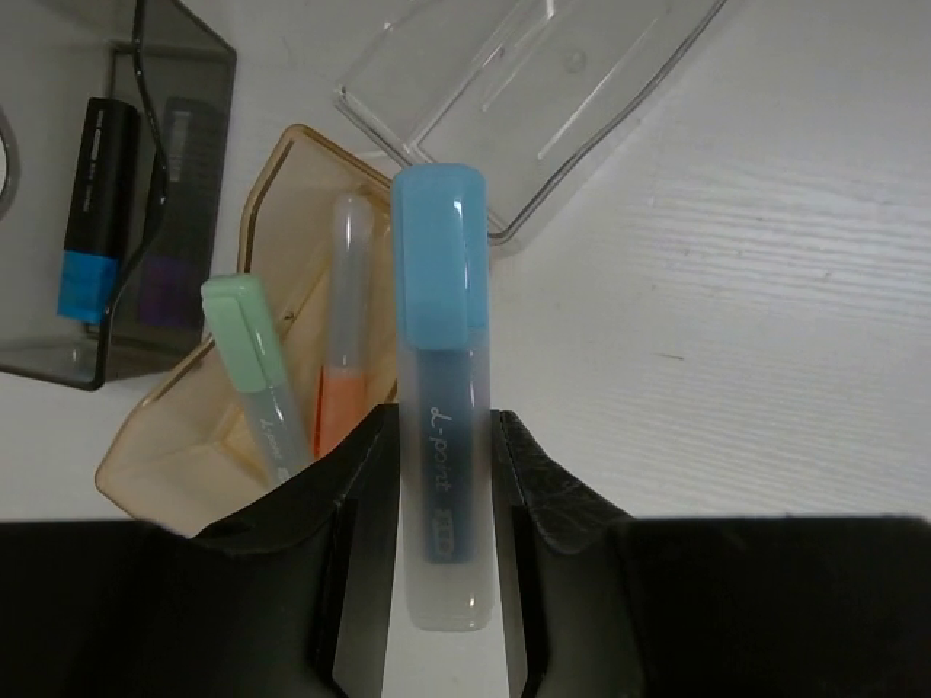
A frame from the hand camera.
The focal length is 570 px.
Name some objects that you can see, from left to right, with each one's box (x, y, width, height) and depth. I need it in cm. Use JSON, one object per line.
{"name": "clear plastic container", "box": [0, 0, 236, 390], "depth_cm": 21.4}
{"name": "amber plastic container", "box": [96, 125, 300, 410], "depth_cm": 25.3}
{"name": "green highlighter", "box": [201, 275, 112, 209], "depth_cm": 21.1}
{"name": "orange highlighter", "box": [314, 195, 60, 263], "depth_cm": 24.2}
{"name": "clear plastic container", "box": [336, 0, 391, 250], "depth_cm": 24.3}

